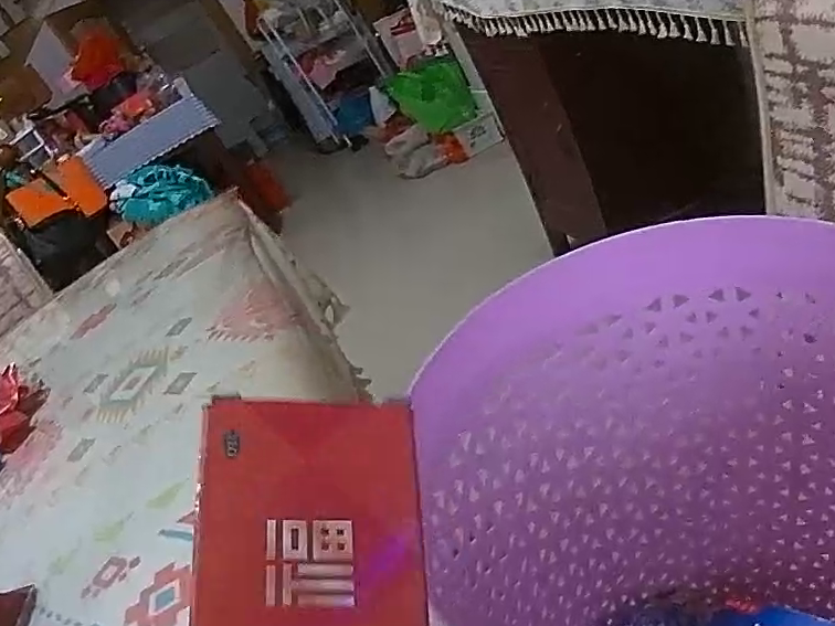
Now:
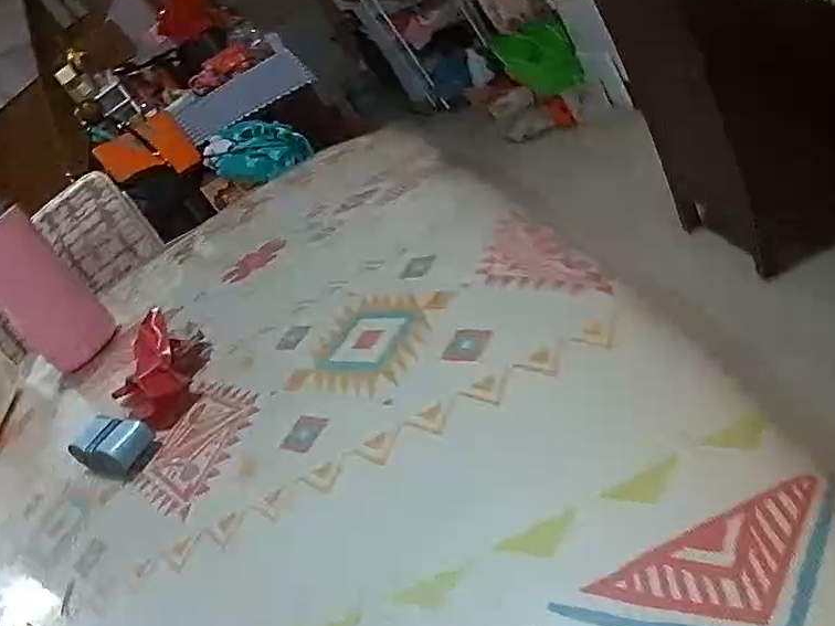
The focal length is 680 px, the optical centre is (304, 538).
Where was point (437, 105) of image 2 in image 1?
[340, 143]
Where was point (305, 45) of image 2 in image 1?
[212, 88]
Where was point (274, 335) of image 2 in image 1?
[86, 381]
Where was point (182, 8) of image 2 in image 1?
[96, 52]
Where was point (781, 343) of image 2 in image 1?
hidden
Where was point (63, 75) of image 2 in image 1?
out of view
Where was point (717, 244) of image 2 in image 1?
hidden
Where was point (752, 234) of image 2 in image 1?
hidden
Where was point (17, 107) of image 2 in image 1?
out of view
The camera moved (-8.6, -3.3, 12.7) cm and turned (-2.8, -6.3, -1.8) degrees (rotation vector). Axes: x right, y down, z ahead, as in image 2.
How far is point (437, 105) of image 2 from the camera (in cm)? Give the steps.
Same point in image 1: (340, 143)
Lens distortion: too large to triangulate
Estimated depth ~ 327.9 cm
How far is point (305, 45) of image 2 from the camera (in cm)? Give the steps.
Same point in image 1: (212, 88)
Lens distortion: too large to triangulate
Estimated depth ~ 375.9 cm
